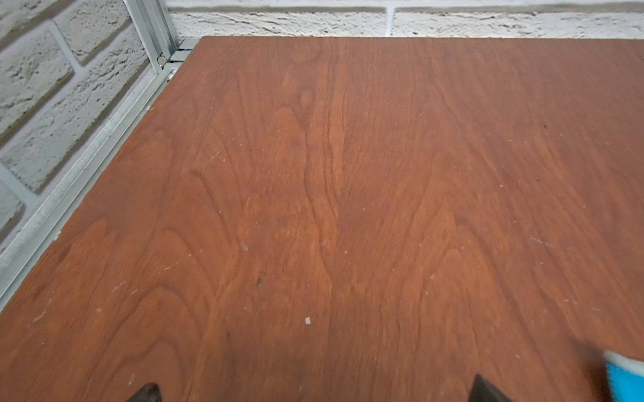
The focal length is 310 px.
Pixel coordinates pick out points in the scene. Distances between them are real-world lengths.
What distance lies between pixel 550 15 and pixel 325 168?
339 millimetres

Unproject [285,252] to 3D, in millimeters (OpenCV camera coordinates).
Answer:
(-23, 31, 192)

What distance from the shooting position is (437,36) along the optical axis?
0.396 meters

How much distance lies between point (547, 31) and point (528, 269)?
0.334 meters

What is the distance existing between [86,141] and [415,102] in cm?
33.5

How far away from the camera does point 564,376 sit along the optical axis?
0.465ft

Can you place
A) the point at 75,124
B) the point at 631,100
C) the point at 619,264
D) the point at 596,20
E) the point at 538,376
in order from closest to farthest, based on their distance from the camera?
the point at 538,376 < the point at 619,264 < the point at 631,100 < the point at 75,124 < the point at 596,20

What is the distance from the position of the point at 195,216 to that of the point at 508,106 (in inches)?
10.78

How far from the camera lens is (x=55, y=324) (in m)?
0.168

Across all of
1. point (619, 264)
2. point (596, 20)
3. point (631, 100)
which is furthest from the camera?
point (596, 20)

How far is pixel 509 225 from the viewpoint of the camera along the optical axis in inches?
7.83

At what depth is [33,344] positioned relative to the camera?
6.34 inches

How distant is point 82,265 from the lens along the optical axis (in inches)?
7.55

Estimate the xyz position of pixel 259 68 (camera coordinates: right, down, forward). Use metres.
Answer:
(-0.067, -0.132, 0.339)

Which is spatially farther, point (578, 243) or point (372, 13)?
point (372, 13)

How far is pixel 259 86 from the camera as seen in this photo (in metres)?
0.316

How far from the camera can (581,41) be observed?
1.134 ft

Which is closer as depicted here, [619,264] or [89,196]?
[619,264]

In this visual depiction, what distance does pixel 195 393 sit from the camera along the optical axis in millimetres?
143

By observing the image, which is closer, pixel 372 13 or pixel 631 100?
pixel 631 100

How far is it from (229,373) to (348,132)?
19.0 centimetres

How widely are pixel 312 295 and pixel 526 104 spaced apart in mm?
250

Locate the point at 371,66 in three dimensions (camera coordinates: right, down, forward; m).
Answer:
(0.051, -0.129, 0.331)
